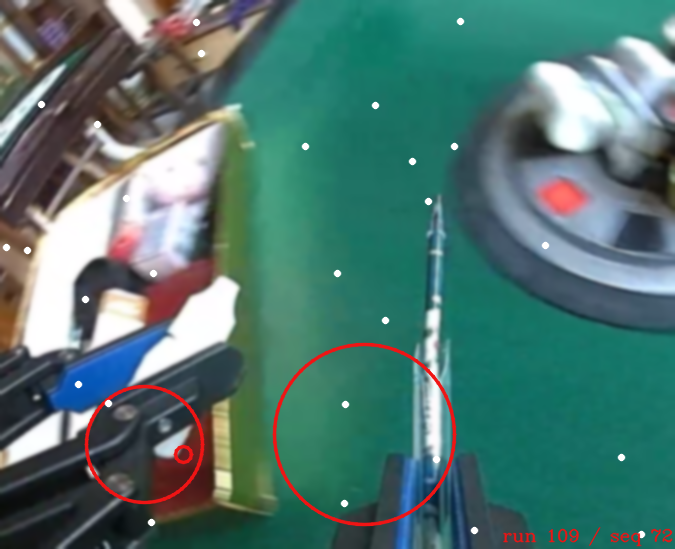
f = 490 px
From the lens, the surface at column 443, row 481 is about 10.7 centimetres away.
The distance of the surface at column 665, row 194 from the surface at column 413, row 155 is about 16.6 centimetres.
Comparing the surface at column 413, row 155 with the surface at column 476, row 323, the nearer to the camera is the surface at column 476, row 323.
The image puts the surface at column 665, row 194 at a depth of 22.3 centimetres.
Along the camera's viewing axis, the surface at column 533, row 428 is 19.5 centimetres out.
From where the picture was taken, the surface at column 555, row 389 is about 20.0 centimetres away.
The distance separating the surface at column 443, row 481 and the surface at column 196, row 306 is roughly 10.2 centimetres.
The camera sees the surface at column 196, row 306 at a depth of 16.6 centimetres.
